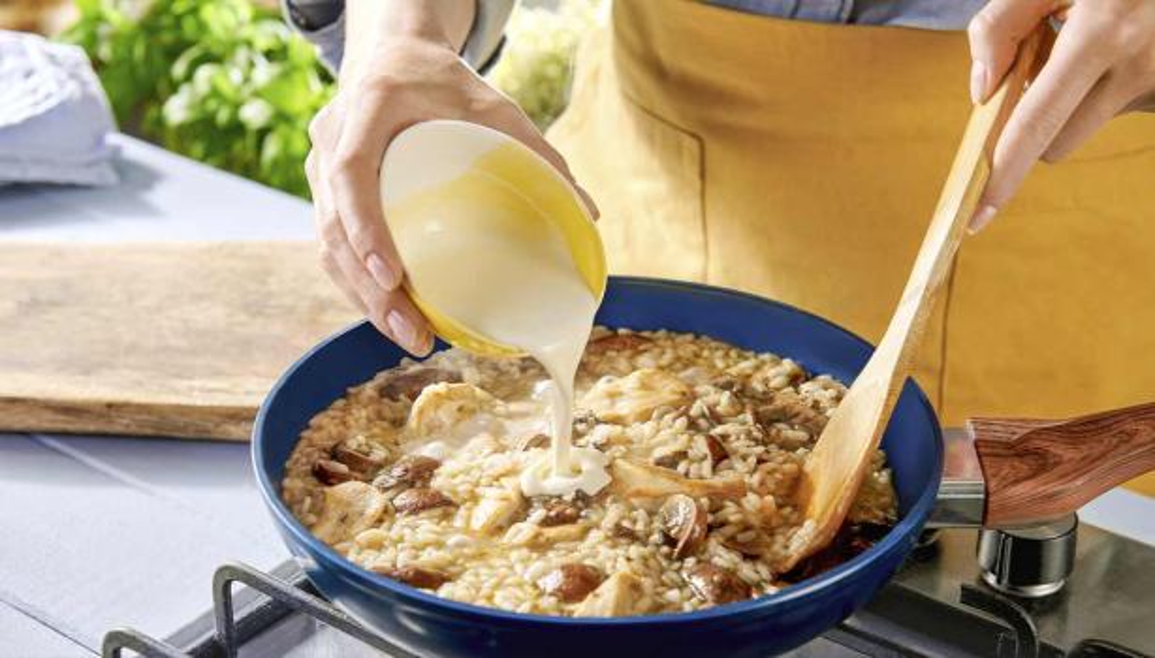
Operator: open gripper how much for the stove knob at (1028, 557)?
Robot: approximately 3.9 centimetres
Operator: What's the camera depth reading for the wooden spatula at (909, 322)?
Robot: approximately 89.7 centimetres
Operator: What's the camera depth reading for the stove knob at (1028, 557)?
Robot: approximately 92.0 centimetres
